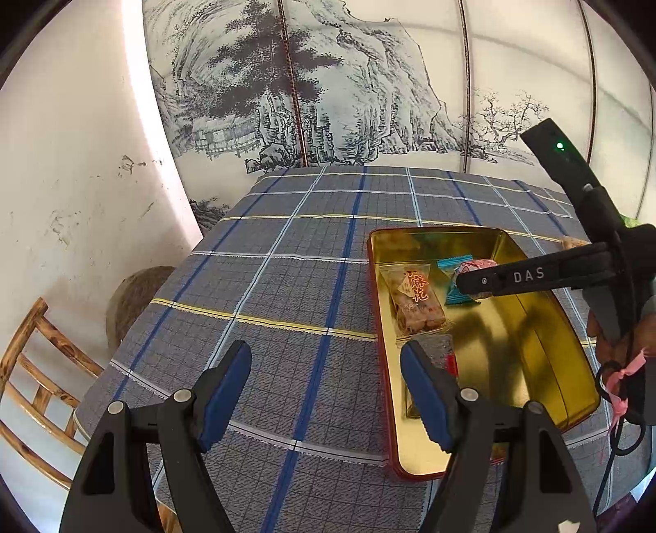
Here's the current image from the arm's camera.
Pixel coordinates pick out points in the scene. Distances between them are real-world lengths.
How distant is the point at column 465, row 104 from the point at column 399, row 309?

As the crow flies, the point at column 399, row 309 to the point at column 465, row 104 is 67.6 centimeters.

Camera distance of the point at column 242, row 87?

The point at column 242, row 87 appears at a camera distance of 54.9 centimeters.

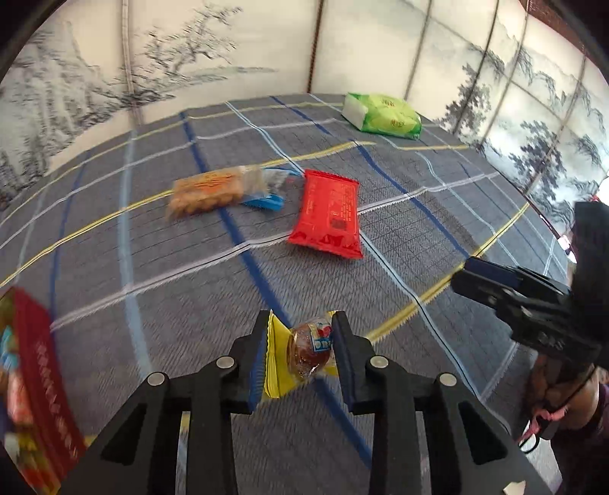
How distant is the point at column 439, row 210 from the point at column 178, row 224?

As the crow flies, the point at column 178, row 224 to the point at column 439, row 210 is 29.3 centimeters.

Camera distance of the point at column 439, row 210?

The point at column 439, row 210 appears at a camera distance of 25.1 centimeters.

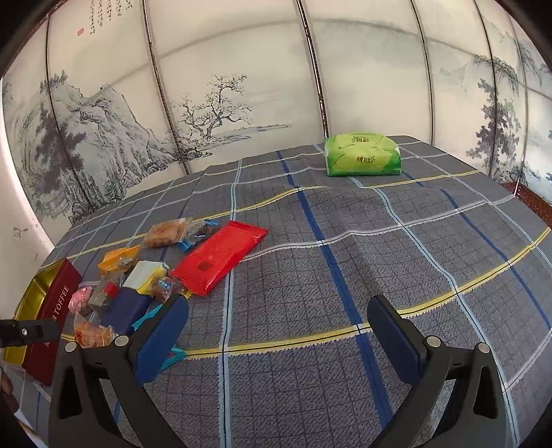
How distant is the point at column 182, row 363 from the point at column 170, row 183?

As the crow flies, the point at column 170, row 183 to the point at column 182, row 363 is 53.0 centimeters.

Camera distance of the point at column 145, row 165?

The point at column 145, row 165 appears at a camera distance of 63.3 centimeters.

